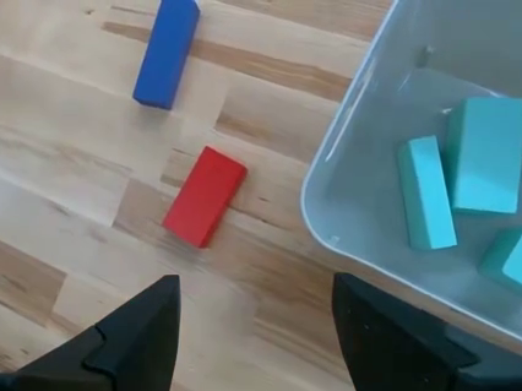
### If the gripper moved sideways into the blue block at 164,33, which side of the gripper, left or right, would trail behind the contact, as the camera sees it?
Right

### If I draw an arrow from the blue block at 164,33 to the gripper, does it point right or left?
Right

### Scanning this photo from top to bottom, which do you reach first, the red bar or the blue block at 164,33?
The blue block

